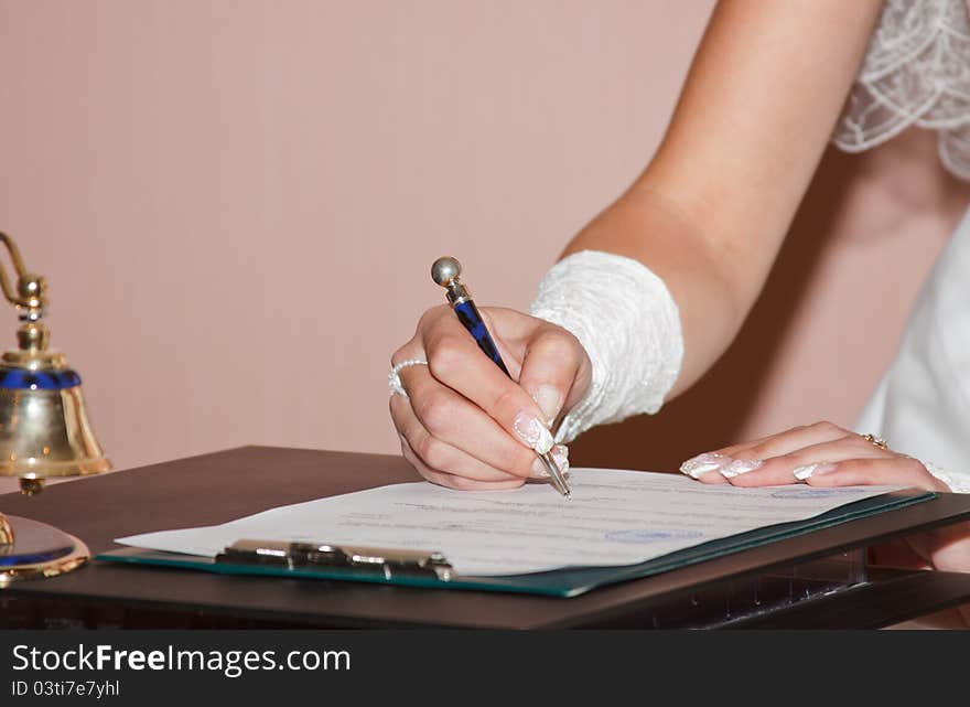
What's your best estimate of how long the clipboard seen at 440,568 is (cm)? Leave out the unit.

31.7

Length of the metal clip seen at 337,557 (longest side) (cm)? Leave out the unit.

9.0

Checking: how far is the clipboard seen at 440,568 from the metal clip seen at 337,557 (cm)? Leave out the unit.

4.3

Need to know the nearer one: the pen seen at 482,339 or the metal clip seen at 337,557.

metal clip

